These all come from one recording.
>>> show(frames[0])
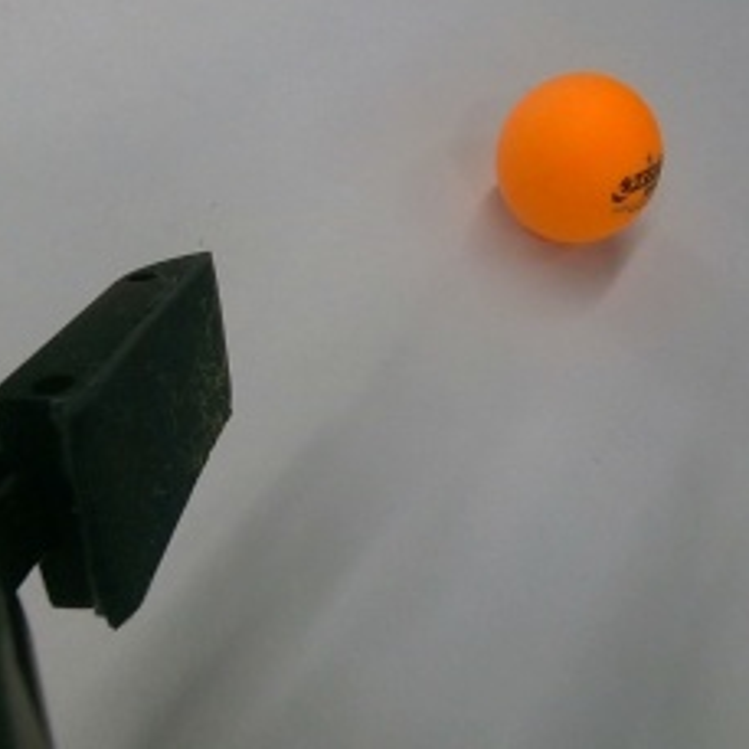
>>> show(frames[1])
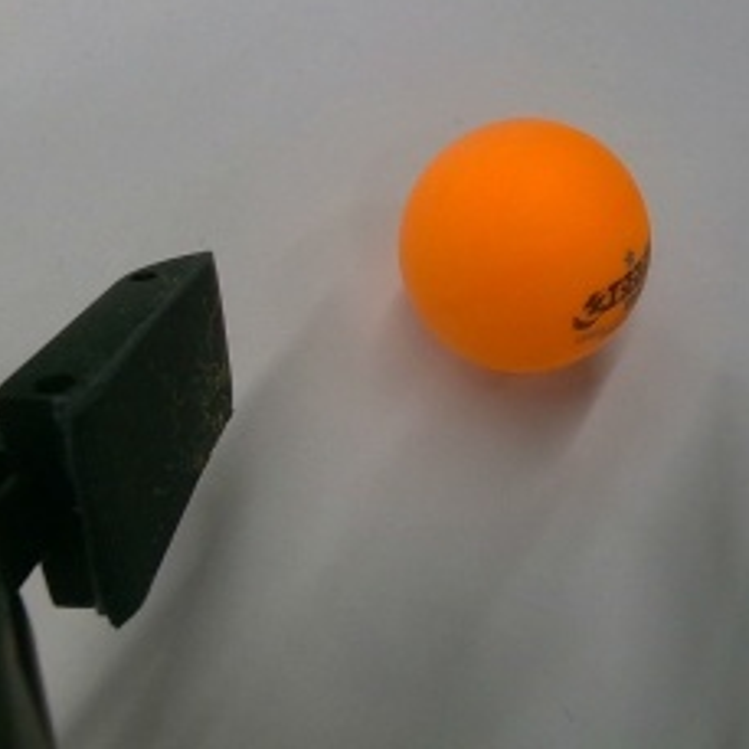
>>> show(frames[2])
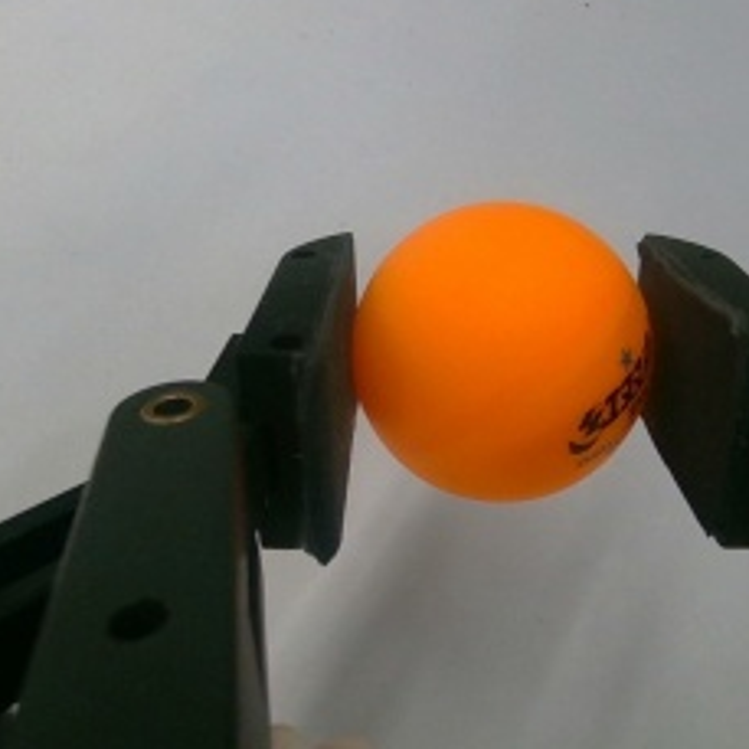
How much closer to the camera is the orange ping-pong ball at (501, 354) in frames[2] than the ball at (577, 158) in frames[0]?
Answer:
0.075 metres
